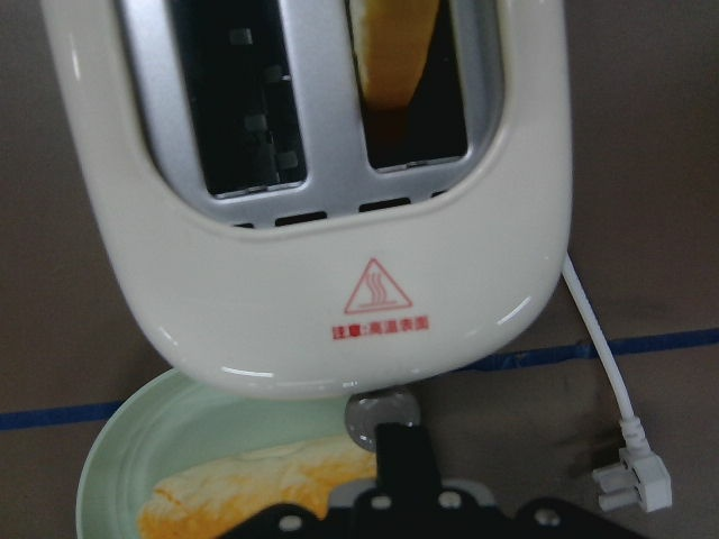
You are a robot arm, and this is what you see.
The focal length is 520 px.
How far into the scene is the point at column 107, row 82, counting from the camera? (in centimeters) 12.4
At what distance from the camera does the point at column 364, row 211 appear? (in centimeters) 13.7
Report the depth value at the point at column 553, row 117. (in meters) 0.132
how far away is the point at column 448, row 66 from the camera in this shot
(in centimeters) 13.8
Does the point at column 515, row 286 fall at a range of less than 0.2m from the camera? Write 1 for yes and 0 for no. 1
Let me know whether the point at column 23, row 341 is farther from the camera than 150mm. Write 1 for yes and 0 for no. 1
